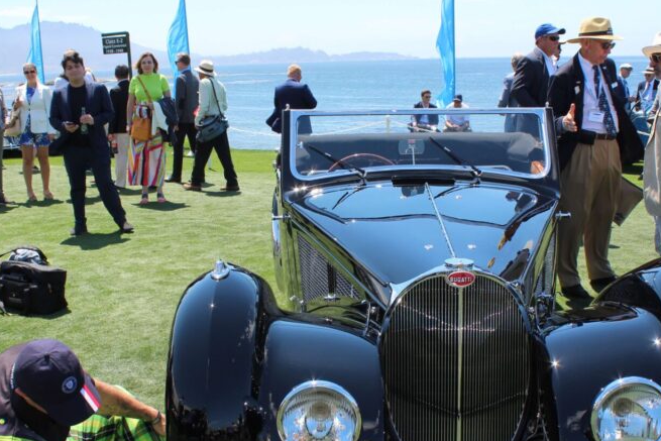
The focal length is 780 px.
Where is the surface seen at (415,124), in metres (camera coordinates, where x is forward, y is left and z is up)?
(5.05, -0.55, 0.61)

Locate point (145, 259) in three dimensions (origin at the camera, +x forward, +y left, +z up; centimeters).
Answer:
(785, 184, -40)

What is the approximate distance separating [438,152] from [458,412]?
2.09m

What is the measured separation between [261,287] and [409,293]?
66 centimetres

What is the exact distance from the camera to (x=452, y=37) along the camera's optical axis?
742 inches

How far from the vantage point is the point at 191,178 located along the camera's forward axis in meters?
12.3

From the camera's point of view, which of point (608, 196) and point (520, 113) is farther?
point (608, 196)

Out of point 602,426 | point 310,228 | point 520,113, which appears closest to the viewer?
point 602,426

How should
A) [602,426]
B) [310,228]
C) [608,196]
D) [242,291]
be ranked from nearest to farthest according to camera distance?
[602,426] < [242,291] < [310,228] < [608,196]

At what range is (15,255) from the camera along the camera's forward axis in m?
6.60

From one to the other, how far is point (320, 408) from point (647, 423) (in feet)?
3.73

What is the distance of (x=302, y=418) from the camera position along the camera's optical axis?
2691mm

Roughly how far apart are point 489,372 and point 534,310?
23.3 inches

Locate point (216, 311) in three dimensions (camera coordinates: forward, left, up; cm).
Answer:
(300, 44, -35)

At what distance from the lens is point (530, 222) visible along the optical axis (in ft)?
12.6

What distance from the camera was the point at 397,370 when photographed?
3065 mm

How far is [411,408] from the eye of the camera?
3040 millimetres

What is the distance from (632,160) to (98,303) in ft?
15.3

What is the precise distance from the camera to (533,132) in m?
4.79

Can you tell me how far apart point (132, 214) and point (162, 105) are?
2082 millimetres

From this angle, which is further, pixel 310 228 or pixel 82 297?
pixel 82 297

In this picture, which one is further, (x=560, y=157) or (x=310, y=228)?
(x=560, y=157)

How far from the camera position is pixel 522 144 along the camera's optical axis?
15.6 ft
